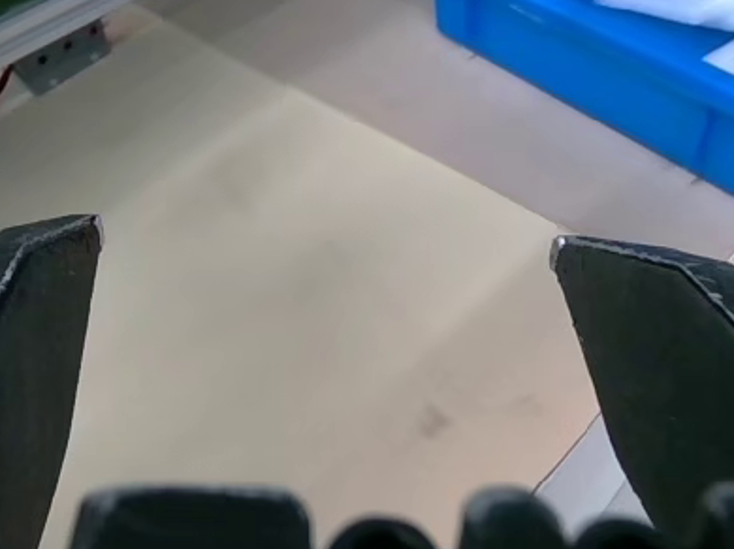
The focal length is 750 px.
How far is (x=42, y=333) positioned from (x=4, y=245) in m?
0.011

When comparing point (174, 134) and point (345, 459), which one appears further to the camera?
point (174, 134)

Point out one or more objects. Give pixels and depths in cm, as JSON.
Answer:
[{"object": "counter", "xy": [287, 269], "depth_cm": 33.3}]

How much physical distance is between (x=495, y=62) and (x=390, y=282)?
0.572 feet

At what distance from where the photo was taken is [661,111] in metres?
0.353

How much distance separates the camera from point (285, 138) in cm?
39.9

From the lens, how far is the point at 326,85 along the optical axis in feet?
1.408

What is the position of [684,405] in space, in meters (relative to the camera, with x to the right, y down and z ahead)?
(0.032, 0.013, 0.081)

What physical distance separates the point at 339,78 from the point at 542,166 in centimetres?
13.5

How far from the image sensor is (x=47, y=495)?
76 millimetres

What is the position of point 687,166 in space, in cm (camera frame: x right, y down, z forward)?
(14.7, -5.1, 35.8)

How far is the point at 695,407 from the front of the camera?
80mm

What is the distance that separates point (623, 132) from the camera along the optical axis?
1.249 ft

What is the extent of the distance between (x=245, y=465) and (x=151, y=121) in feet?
0.771

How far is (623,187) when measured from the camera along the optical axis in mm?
353

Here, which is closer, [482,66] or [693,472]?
[693,472]

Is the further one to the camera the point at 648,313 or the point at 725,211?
the point at 725,211

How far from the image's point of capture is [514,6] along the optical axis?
383 mm
